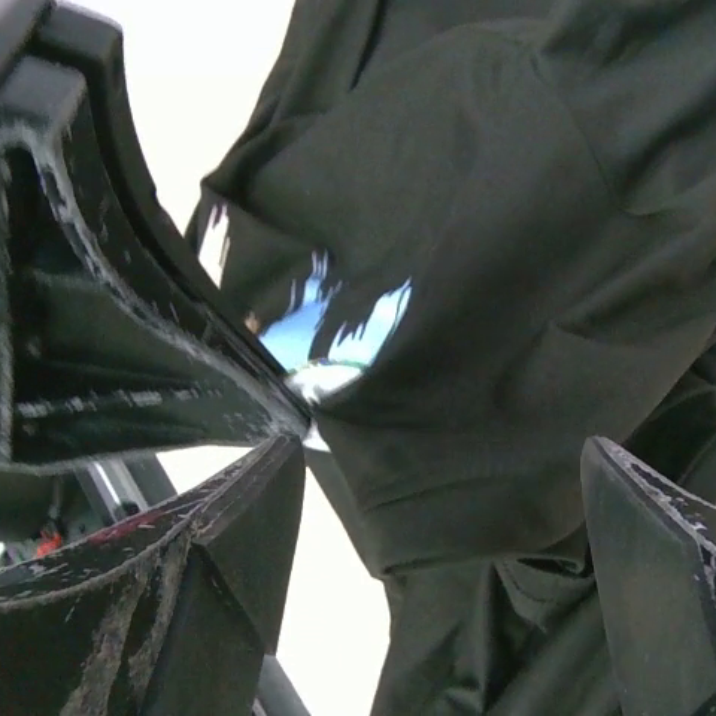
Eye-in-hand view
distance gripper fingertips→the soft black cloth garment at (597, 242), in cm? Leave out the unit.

13.2

